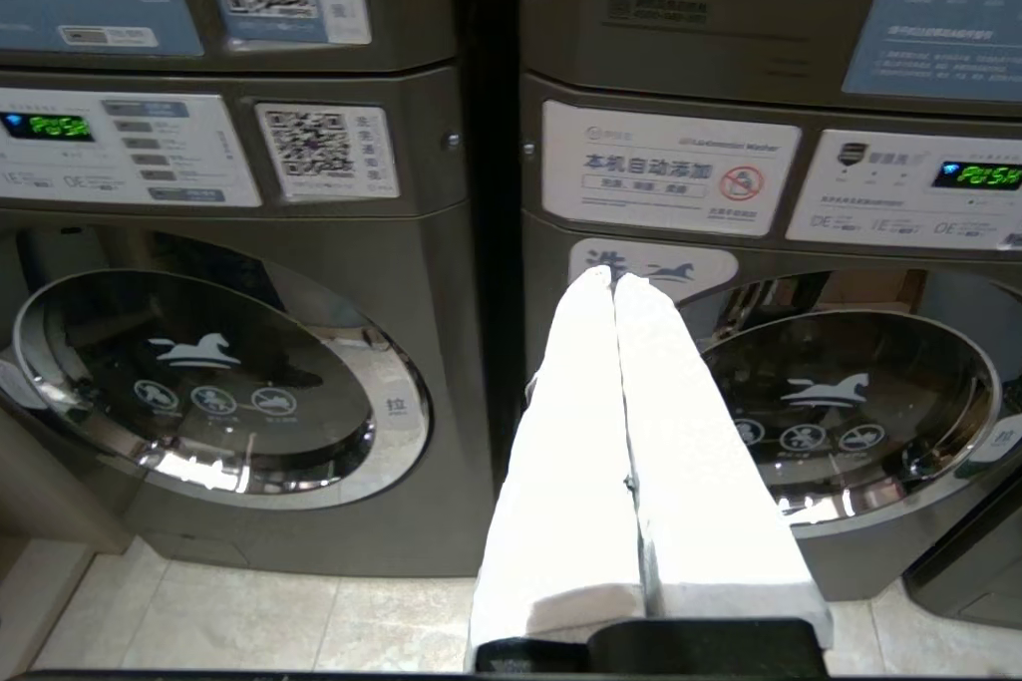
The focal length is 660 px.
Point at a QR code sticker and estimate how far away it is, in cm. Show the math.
Pixel: (310, 133)
Endpoints: (273, 144), (351, 144)
Size in pixels = 351 - 273 = 78 px
Actual size: about 6.3 cm
Distance = focal length * actual size / size in pixels = 660 * 6.3 / 78 = 53.3 cm
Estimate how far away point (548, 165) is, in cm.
53.6
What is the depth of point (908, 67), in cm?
43.7
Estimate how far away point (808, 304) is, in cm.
62.7
